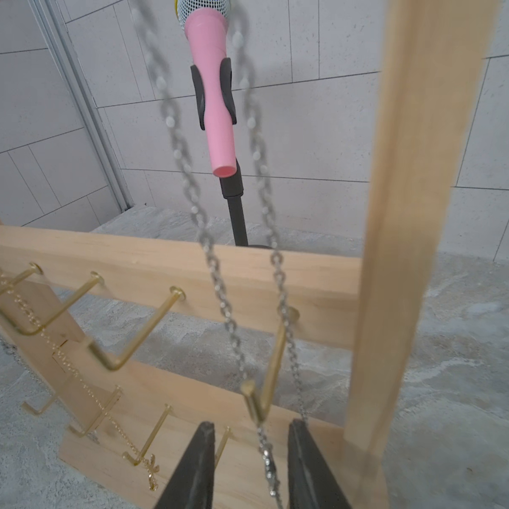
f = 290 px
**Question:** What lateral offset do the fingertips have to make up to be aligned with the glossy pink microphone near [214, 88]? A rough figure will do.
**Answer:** Left: 0.03 meters.

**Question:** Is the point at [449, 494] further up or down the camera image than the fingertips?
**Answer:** Down.

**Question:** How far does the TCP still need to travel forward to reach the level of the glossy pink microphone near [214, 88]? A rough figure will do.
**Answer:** About 0.22 meters.

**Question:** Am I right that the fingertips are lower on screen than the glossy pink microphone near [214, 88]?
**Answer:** Yes.

